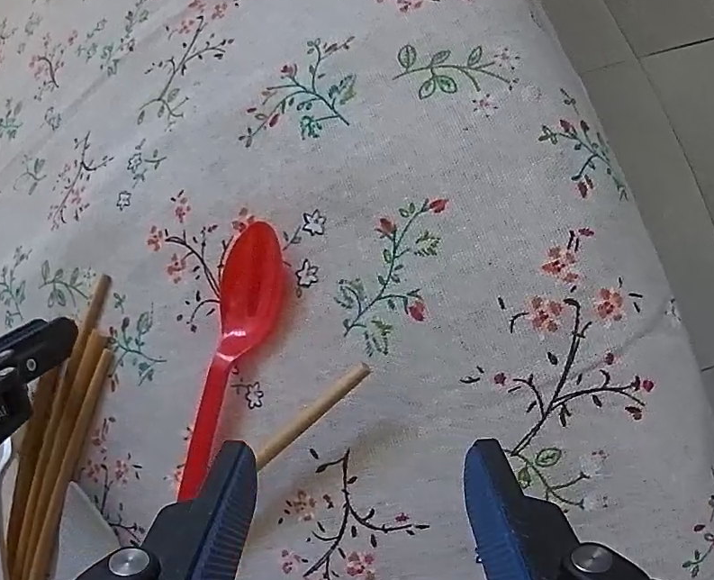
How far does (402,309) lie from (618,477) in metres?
0.085

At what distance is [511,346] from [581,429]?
1.28 inches

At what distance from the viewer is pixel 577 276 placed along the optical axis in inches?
6.11

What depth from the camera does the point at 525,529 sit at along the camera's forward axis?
0.082 meters

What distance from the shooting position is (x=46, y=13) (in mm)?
319

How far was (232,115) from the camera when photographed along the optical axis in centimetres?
21.9

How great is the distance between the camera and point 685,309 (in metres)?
0.418

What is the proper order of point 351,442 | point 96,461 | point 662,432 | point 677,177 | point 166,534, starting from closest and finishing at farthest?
point 166,534 < point 662,432 < point 351,442 < point 96,461 < point 677,177

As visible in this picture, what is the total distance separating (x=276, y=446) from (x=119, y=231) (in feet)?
0.424

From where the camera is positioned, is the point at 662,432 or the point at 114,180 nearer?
the point at 662,432

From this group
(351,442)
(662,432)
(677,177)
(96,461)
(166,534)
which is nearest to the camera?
(166,534)

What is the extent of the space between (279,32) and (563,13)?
1.375 ft

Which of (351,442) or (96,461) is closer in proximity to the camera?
(351,442)

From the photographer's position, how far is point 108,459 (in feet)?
0.726

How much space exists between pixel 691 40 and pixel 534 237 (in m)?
0.466

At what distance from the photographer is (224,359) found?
196mm

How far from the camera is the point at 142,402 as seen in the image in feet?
0.710

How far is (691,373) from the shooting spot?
5.79 inches

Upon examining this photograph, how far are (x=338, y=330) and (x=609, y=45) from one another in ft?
1.547

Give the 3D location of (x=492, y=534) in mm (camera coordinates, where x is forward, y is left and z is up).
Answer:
(89, -24, -43)

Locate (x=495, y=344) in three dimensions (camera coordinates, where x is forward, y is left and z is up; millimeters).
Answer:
(162, -42, -16)

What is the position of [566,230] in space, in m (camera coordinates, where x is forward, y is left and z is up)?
(0.159, -0.064, 0.019)

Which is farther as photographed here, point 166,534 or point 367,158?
point 367,158
